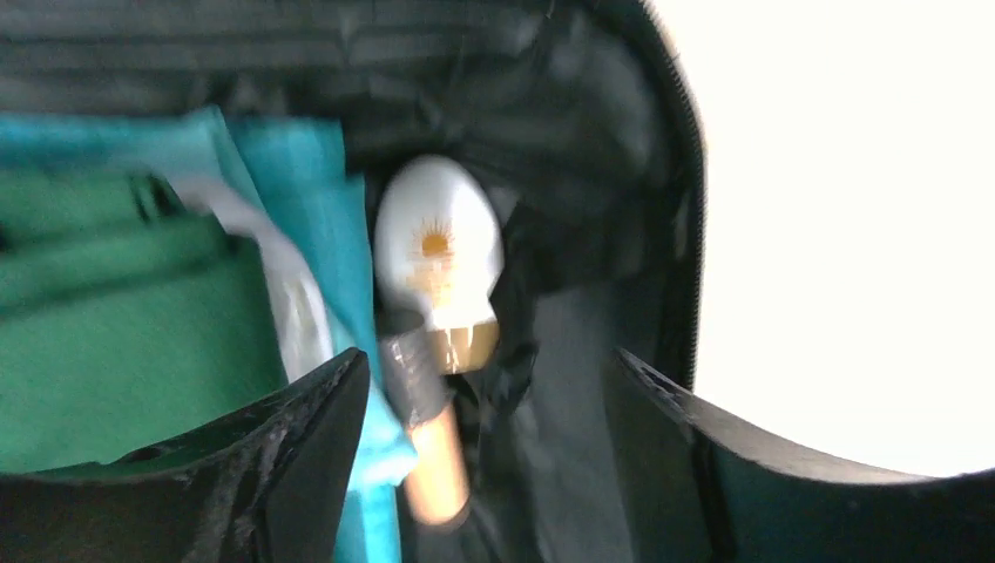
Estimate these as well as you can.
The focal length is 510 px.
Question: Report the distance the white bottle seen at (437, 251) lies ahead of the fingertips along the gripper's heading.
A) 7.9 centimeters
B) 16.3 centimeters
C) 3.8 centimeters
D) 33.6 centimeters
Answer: A

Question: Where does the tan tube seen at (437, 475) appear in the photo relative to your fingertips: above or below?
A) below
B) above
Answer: A

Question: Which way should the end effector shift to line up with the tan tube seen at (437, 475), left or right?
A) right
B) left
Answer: B

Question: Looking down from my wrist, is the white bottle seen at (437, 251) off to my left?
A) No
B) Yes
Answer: B

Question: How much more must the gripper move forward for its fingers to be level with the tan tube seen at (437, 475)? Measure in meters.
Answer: 0.006 meters

